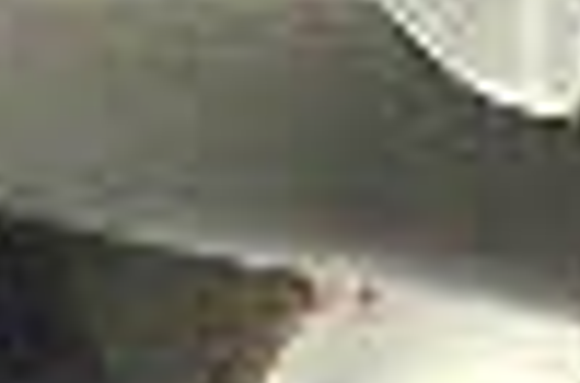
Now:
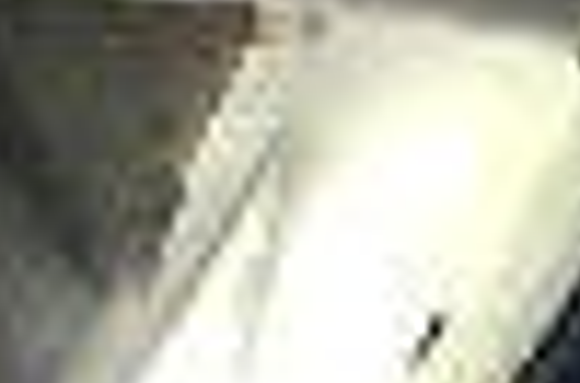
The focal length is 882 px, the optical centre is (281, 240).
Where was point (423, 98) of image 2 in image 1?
[463, 380]
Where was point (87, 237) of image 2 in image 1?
out of view
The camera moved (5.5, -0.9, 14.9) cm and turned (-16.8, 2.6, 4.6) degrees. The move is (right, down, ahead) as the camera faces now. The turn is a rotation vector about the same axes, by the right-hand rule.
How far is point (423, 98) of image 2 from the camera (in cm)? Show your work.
Same point in image 1: (463, 380)
Lens distortion: small
Corrected for the turn = (463, 380) rotated by (16.8, -2.6, -4.6) degrees = (421, 106)
Shift in y = 106 − 98 = 8 px, too small to triangulate
Depth by eye ≈ 511.3 cm
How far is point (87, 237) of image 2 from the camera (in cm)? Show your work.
Same point in image 1: out of view, so can't triangulate
Depth by eye ≈ 269.7 cm
